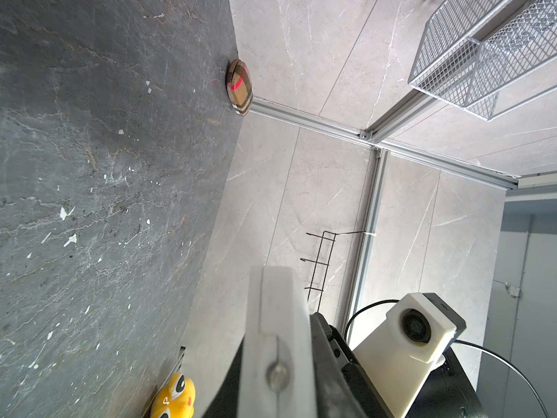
(1) Along the optical axis, what's the offset from the point at (246, 394) to the point at (389, 236) (inches)?
Solution: Roughly 28.4 inches farther from the camera.
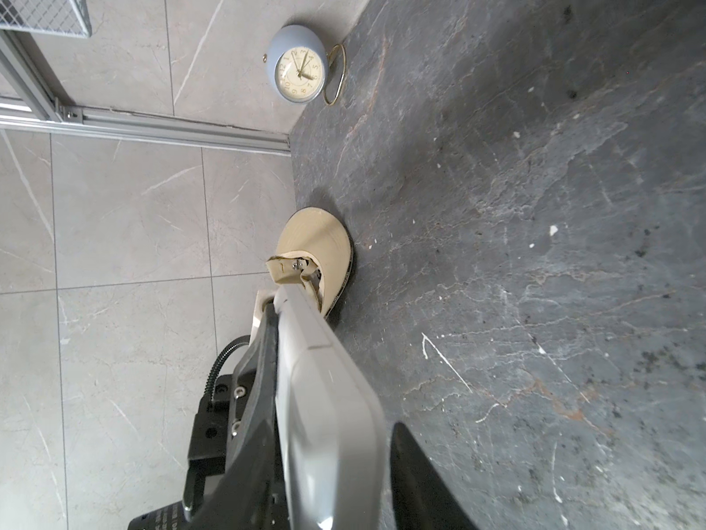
(2) Along the optical axis, what's the offset from the point at (241, 490) to the point at (482, 265) (inches)?
Solution: Roughly 7.4 inches farther from the camera.
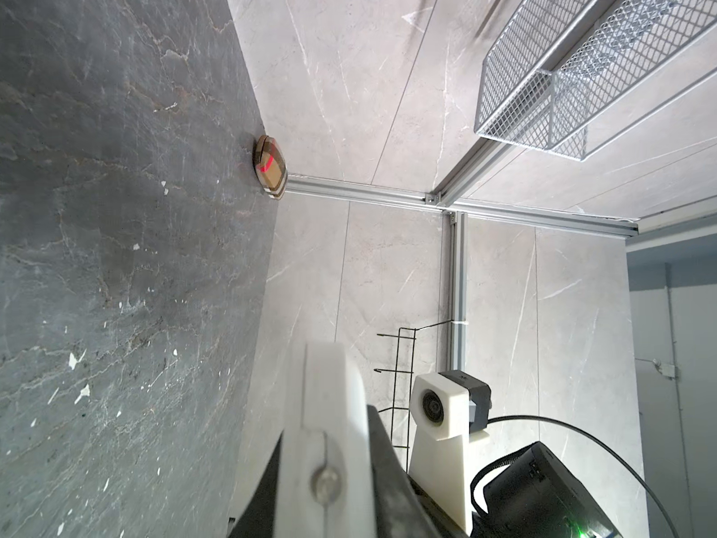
(3) Along the optical axis, what's the offset from the point at (4, 219) to the point at (306, 228) (inches)?
Solution: Roughly 26.1 inches farther from the camera.
